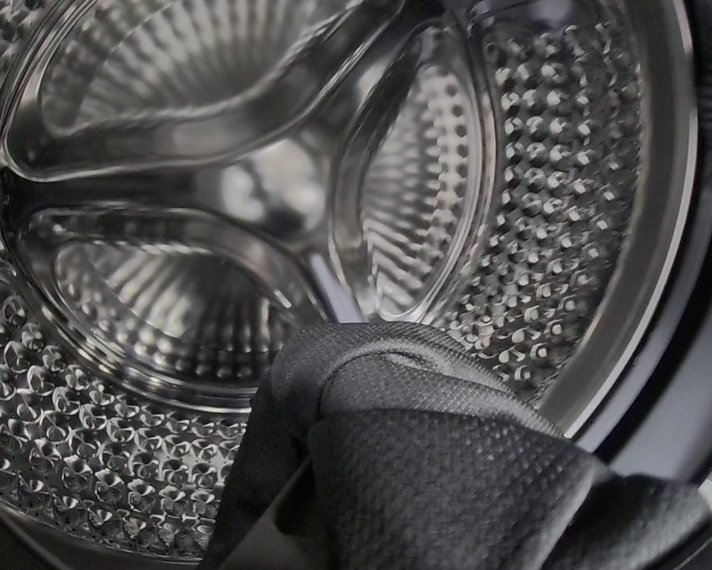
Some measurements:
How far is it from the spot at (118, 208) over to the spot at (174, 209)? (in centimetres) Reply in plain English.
Around 4.8cm, point to point.

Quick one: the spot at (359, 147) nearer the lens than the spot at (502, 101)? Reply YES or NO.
YES

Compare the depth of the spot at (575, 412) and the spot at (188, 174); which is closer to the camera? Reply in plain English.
The spot at (188, 174) is closest.

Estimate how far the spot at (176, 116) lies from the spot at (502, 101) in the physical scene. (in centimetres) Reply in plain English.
Roughly 31.6cm in a straight line.

